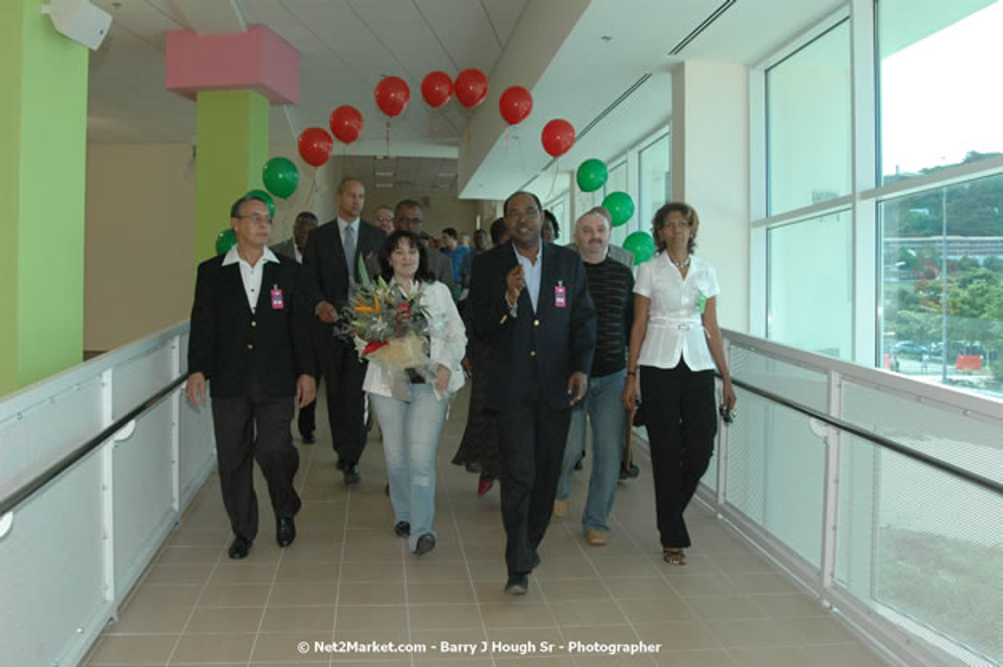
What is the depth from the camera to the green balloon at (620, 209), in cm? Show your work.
Edge pixels: (612, 192), (627, 223)
Real span across the line of sight ~ 32.0 cm
Span in pixels = sqrt((627 - 612)**2 + (223 - 192)**2) = 34 px
Focal length ~ 830 px
Distance from the camera = focal length * real span / span in pixels = 830 * 32.0 / 34 = 781.2 cm
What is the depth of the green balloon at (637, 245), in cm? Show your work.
Edge pixels: (631, 233), (647, 260)
Real span across the line of sight ~ 28.3 cm
Span in pixels = sqrt((647 - 631)**2 + (260 - 233)**2) = 31 px
Distance from the camera = focal length * real span / span in pixels = 830 * 28.3 / 31 = 757.7 cm
